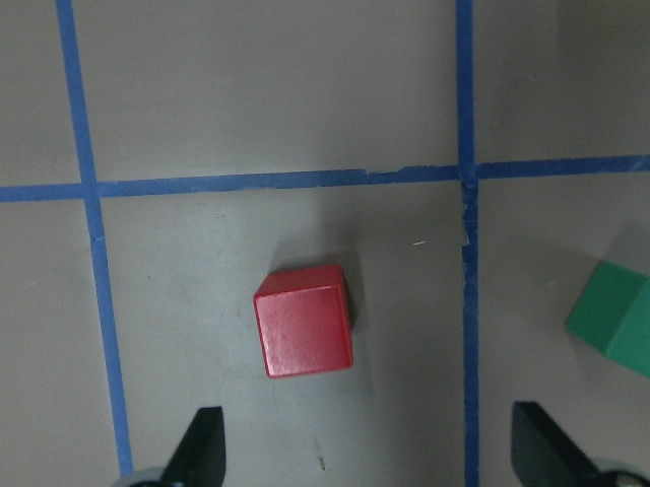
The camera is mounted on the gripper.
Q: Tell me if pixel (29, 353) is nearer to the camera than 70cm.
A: yep
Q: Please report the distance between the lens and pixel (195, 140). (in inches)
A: 11.5in
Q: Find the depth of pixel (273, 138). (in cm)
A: 29.1cm
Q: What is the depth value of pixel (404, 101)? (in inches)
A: 11.2in
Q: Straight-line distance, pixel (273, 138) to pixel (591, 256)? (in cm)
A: 21.3cm
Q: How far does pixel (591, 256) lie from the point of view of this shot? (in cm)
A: 29.8cm
